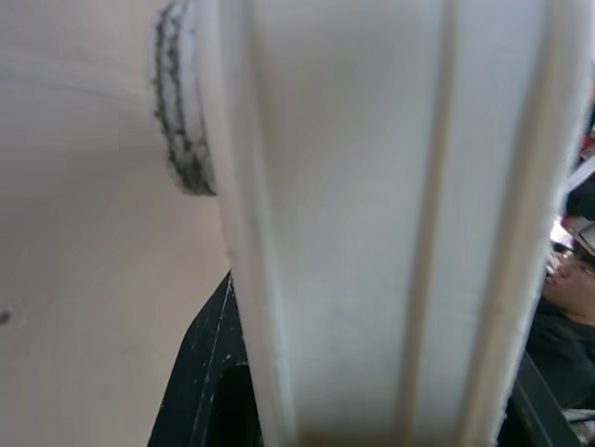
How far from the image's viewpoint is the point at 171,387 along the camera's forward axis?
0.060 metres

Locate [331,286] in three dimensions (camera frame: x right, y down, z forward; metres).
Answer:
(0.005, 0.009, 0.056)

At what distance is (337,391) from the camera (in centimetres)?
5.8

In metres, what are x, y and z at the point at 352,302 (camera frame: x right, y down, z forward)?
(0.008, 0.012, 0.056)

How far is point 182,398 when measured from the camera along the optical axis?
0.059 metres

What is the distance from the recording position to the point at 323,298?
0.056 meters

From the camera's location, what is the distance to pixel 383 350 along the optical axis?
0.057 metres

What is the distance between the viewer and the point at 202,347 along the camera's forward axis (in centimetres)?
6.4

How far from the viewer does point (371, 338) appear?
5.7cm

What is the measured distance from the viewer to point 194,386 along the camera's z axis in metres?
0.060

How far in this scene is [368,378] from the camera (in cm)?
5.8
